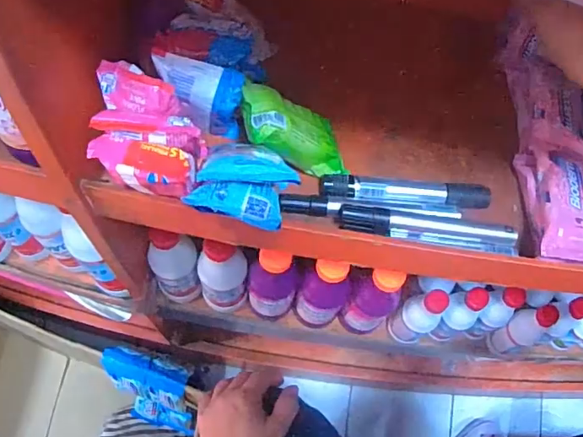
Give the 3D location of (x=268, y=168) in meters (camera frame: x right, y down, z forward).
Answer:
(-0.014, -0.031, 0.318)

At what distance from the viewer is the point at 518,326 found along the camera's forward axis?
0.561 metres

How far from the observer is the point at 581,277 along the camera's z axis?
352mm

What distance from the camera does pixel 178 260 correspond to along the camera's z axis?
53.2 centimetres

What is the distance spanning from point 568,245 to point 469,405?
69.1 cm

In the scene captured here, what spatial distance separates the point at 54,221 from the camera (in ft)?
1.599

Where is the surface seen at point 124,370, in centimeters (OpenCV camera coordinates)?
(-21.8, 19.9, 62.7)

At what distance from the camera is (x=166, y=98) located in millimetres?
307

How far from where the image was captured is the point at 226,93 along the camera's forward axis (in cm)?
32.4

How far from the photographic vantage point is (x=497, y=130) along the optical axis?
1.403 ft

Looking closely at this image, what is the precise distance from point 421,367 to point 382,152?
606 millimetres

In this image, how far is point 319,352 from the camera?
912mm

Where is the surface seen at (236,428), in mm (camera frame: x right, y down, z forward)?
(-55, 197, 457)

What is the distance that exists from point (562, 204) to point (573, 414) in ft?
2.664

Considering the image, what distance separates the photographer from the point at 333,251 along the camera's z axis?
48.0cm
